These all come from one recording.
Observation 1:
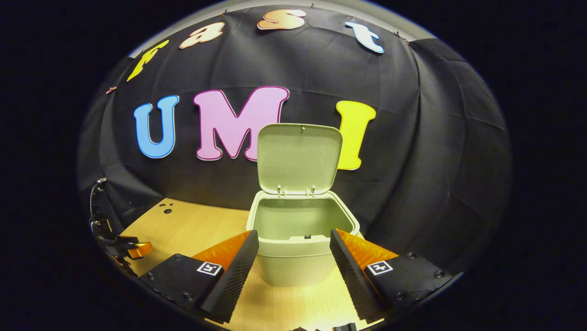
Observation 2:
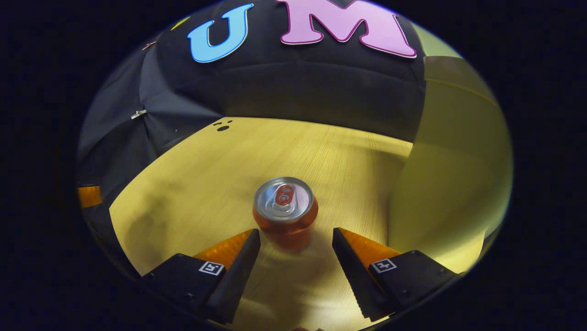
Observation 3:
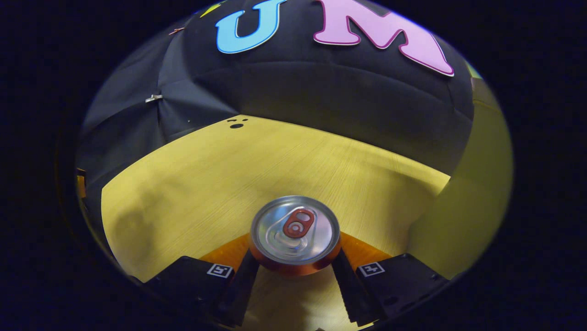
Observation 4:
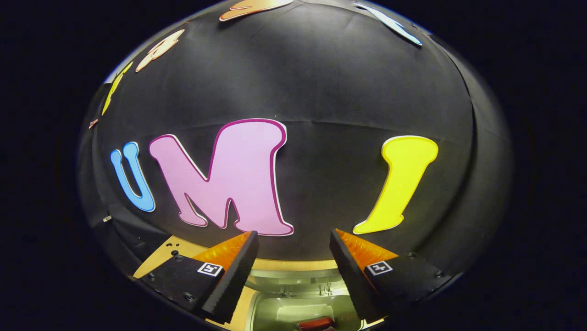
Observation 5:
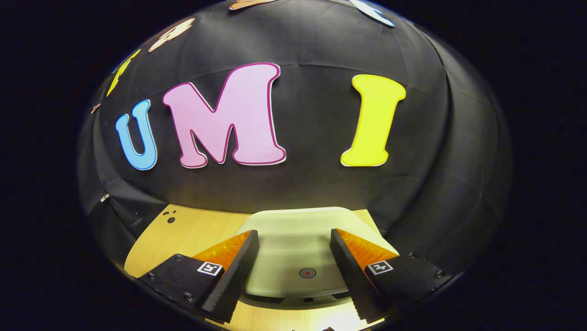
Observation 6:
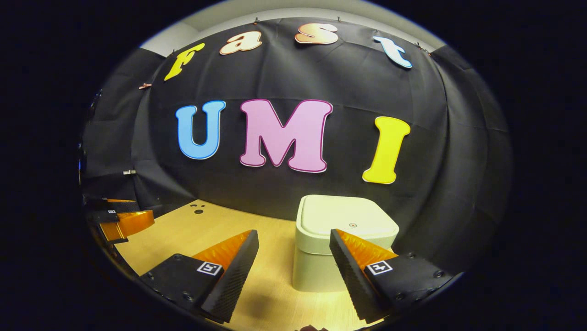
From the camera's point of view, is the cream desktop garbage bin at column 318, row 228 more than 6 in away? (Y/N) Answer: Y.
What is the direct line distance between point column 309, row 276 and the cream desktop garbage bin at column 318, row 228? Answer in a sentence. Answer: The distance is about 5.6 in.
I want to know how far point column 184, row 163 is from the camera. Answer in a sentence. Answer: It's roughly 24.8 in from the lens.
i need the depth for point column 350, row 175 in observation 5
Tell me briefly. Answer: About 17.0 in from the camera.
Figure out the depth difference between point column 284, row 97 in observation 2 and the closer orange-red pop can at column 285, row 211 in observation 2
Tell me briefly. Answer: Looks like 12.2 in.
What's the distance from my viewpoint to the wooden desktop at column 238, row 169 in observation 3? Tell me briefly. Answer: 11.5 in, roughly.
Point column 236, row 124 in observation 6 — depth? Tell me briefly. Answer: Approximately 21.2 in.
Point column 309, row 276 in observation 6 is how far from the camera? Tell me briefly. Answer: Somewhere near 9.1 in.
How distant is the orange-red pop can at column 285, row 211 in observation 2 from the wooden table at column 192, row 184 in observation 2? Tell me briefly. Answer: Close to 11.3 in.
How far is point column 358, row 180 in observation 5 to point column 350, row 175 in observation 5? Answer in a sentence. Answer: That's roughly 1.6 in.
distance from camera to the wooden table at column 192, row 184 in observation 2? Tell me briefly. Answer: 11.5 in, roughly.
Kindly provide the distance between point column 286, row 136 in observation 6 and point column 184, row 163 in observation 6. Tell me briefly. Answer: Roughly 22.8 in.
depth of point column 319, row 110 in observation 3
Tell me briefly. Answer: Close to 16.1 in.
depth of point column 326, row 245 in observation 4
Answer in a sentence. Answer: I'd say 14.1 in.
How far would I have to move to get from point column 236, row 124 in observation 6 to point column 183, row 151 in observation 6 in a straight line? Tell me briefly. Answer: Close to 13.3 in.
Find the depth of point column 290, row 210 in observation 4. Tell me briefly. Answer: Depth: 11.6 in.
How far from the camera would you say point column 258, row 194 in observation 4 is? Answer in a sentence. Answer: It's 10.7 in away.
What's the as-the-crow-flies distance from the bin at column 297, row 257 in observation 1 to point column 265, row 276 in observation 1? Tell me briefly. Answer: Just about 5.7 in.
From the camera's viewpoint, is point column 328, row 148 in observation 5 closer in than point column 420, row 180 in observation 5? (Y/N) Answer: Y.
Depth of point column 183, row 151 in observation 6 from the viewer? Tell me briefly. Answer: Roughly 22.7 in.
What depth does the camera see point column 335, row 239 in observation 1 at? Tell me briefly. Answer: Somewhere near 4.6 in.
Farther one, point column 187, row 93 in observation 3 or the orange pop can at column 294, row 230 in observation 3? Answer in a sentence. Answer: I think point column 187, row 93 in observation 3.
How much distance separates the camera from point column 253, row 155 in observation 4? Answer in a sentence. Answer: It's roughly 9.3 in from the lens.
